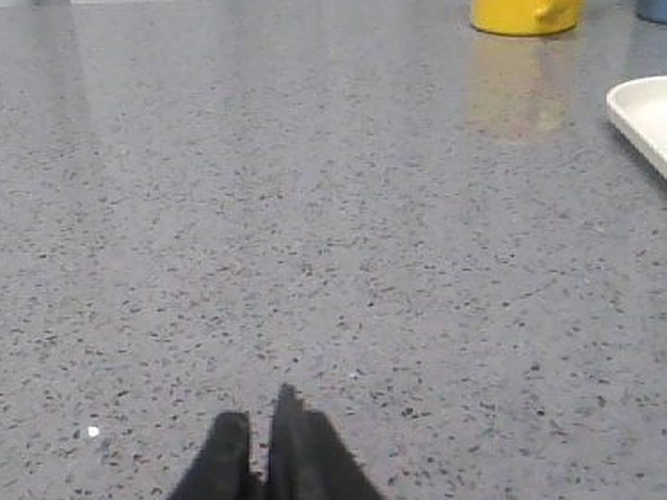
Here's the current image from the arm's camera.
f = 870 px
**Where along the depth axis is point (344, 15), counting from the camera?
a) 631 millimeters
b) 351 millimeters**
a) 631 millimeters

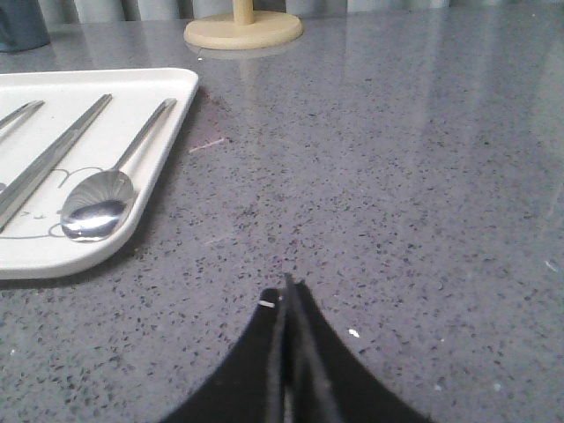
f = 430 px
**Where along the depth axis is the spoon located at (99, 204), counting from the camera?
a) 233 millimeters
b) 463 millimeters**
a) 233 millimeters

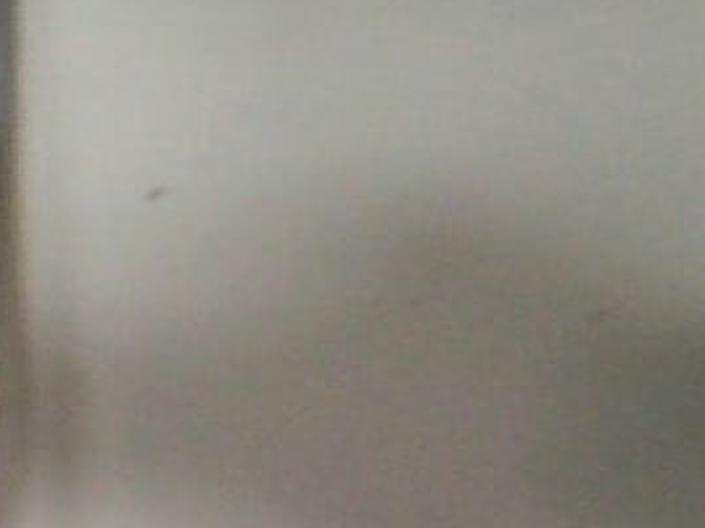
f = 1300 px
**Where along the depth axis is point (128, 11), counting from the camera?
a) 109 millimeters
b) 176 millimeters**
b) 176 millimeters

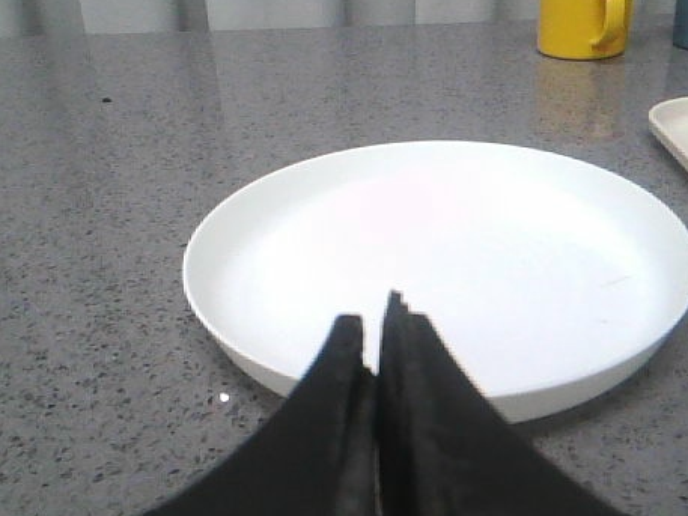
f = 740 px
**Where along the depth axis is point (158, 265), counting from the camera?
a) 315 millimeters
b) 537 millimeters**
a) 315 millimeters

